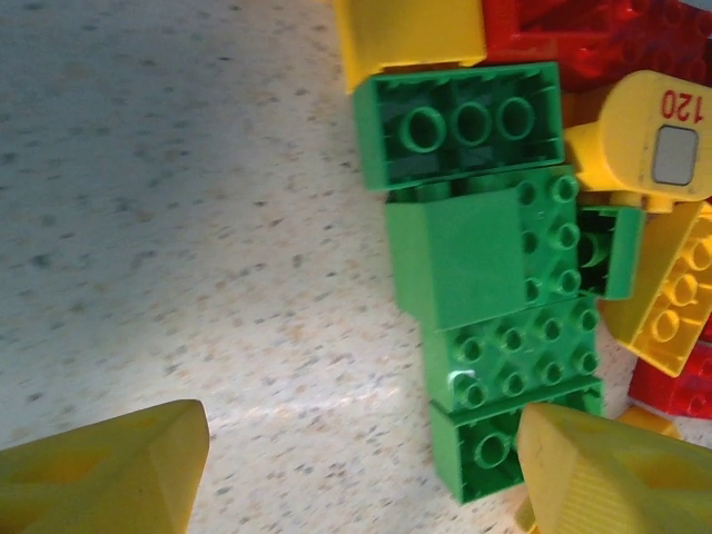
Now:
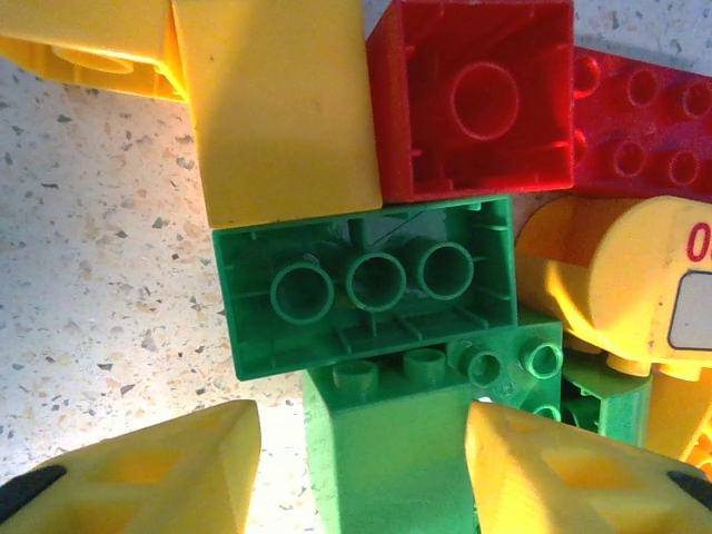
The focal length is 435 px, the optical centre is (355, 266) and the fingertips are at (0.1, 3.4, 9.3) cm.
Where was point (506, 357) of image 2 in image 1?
[539, 188]
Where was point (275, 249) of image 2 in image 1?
[399, 104]
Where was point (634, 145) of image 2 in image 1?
[631, 43]
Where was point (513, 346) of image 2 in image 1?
[544, 182]
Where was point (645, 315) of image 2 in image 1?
[636, 156]
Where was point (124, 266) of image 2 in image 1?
[276, 124]
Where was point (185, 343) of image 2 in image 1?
[317, 187]
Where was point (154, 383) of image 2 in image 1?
[295, 219]
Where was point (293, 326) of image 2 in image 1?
[413, 155]
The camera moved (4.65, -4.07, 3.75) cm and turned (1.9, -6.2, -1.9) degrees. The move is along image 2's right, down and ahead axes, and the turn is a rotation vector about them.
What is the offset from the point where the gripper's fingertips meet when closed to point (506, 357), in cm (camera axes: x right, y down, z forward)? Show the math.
Same point in image 1: (539, 188)
Lens distortion: small
Corrected for the turn = (539, 188) rotated by (-1.9, 6.2, 1.9) degrees = (599, 206)
Disparity in y = 206 − 357 = -151 px
Pixels from centre = 206 − 266 = -60 px
Depth = (focal length × move down − pixels from centre × move ahead) ÷ disparity = (435 × (-4.07) − (-60) × 3.75) ÷ (-151) = (-1770.45 − (-225)) ÷ (-151) = -1545.45 ÷ (-151) = 10.2 cm
Right of the camera = (x − centre x) × depth ÷ focal length = (506 − 355) × 10.2 ÷ 435 = 3.5 cm
Down from the camera = (y − centre y) × depth ÷ focal length = (357 − 266) × 10.2 ÷ 435 = 2.1 cm
From the fingertips = (right, down, depth) − fingertips = (3.5, 2.1, 10.2) − (0.1, 3.4, 9.3) = (3.4, -1.3, 0.9) cm
Between the fingers? maybe
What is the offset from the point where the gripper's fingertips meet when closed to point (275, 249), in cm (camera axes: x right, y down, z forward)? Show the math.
Same point in image 1: (399, 104)
Lens distortion: small
Corrected for the turn = (399, 104) rotated by (-1.9, 6.2, 1.9) degrees = (452, 120)
Disparity in x = 452 − 275 = 177 px
Pixels from centre = 452 − 355 = 97 px
Depth = (focal length × move right − pixels from centre × move ahead) ÷ disparity = (435 × 4.65 − 97 × 3.75) ÷ 177 = (2022.75 − 363.75) ÷ 177 = 1659 ÷ 177 = 9.4 cm
Right of the camera = (x − centre x) × depth ÷ focal length = (275 − 355) × 9.4 ÷ 435 = -1.7 cm
Down from the camera = (y − centre y) × depth ÷ focal length = (249 − 266) × 9.4 ÷ 435 = -0.4 cm
From the fingertips = (right, down, depth) − fingertips = (-1.7, -0.4, 9.4) − (0.1, 3.4, 9.3) = (-1.8, -3.8, 0.1) cm
Between the fingers? no
